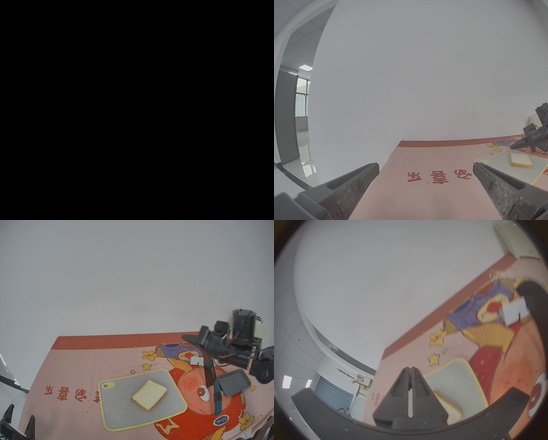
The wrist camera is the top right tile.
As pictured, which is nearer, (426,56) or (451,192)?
(451,192)

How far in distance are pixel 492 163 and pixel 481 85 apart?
51.2cm

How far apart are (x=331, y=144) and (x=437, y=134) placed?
0.784 meters

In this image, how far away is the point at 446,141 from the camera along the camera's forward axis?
57.9 cm

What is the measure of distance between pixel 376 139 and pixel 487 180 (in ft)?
2.121

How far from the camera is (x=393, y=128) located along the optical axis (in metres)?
0.621

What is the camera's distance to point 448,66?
60.0 cm

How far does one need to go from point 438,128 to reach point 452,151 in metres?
0.199

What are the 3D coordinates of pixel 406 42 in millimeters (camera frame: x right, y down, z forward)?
(-37, -439, 617)

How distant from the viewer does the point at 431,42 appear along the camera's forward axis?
1.977 ft

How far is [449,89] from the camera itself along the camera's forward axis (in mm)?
599

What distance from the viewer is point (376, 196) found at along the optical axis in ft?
0.557

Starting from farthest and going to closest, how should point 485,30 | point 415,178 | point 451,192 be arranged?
point 485,30, point 415,178, point 451,192

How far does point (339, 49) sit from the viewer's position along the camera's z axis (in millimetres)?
672

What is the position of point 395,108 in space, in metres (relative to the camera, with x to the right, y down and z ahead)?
(-0.095, -0.008, 0.623)

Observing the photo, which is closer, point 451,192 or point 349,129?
point 451,192

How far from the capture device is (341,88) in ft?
2.162

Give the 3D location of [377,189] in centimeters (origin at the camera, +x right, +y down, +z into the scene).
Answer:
(-8.1, 17.6, 19.1)

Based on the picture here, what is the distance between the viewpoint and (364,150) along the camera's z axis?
0.633m

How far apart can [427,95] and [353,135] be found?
21.73 inches

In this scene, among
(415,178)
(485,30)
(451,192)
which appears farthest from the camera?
(485,30)

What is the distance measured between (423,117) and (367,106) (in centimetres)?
36.0

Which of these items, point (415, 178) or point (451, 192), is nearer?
point (451, 192)
